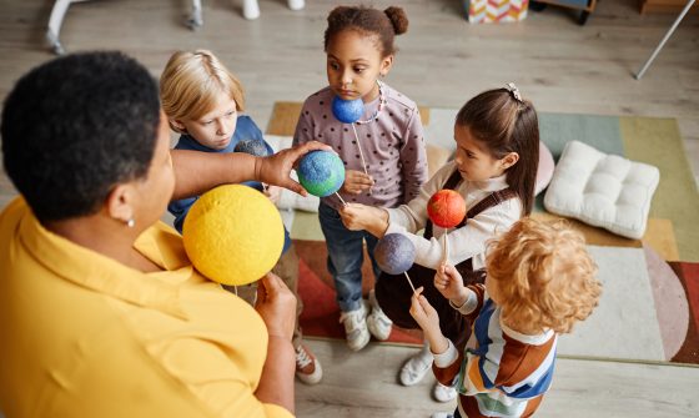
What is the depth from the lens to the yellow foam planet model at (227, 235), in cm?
101.2
